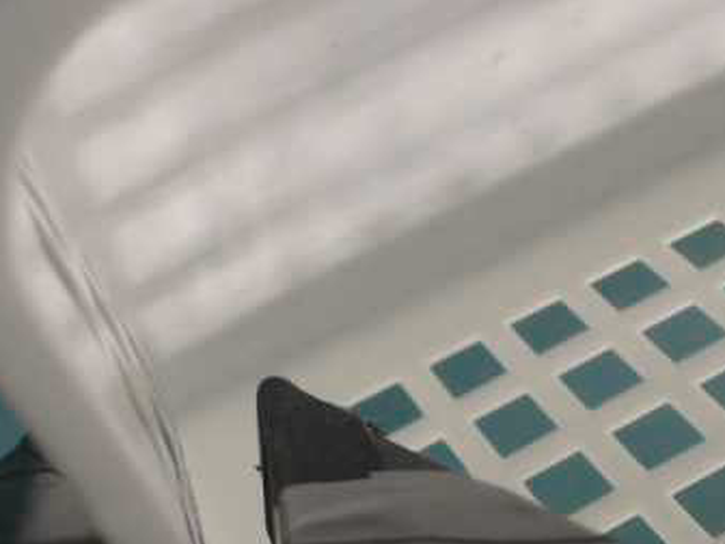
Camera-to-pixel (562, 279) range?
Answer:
approx. 9.9 inches
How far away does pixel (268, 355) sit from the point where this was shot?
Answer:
approx. 9.3 inches
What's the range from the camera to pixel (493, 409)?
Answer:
approx. 9.3 inches
